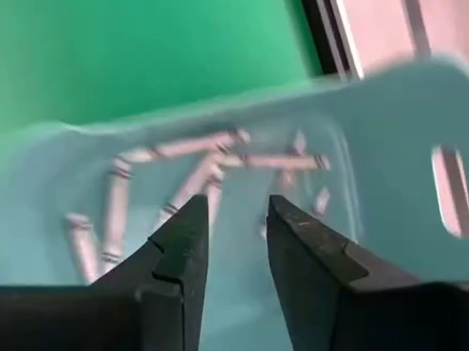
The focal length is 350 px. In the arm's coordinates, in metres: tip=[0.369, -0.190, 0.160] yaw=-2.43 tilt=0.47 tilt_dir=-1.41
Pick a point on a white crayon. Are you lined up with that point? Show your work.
White crayon: pixel (83, 238)
Going straight down, the gripper lands at: (171, 187)
Gap right in the picture ≈ -0.063 m
Gap up in the picture ≈ -0.036 m
Picture right, in the arm's axes = (cos(yaw), sin(yaw)) = (cos(-2.43), sin(-2.43)) = (-0.757, -0.653)
Picture up, in the arm's axes = (-sin(yaw), cos(yaw)) = (0.653, -0.757)
Move = gap right * picture right + gap up * picture up = -0.063 * (-0.757, -0.653) + (-0.036) * (0.653, -0.757) = (0.024, 0.068) m
New position = tip + move = (0.369, -0.190) + (0.024, 0.068) = (0.393, -0.122) m
Distance to move = sqrt(0.024^2 + 0.068^2) = 0.072 m
Lined up (within 0.02 m)? 0.072 >= 0.02, so no
